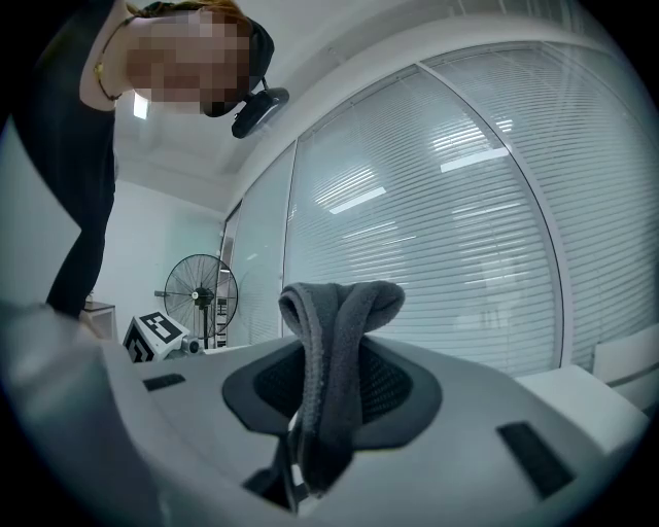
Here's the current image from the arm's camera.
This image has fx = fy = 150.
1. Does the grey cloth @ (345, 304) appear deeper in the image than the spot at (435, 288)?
Nope
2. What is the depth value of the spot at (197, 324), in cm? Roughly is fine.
107 cm
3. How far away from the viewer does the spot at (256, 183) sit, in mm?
1461 mm
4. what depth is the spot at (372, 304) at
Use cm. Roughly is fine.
10 cm
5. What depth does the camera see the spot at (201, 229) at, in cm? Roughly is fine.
198 cm
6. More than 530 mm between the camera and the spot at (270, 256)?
Yep
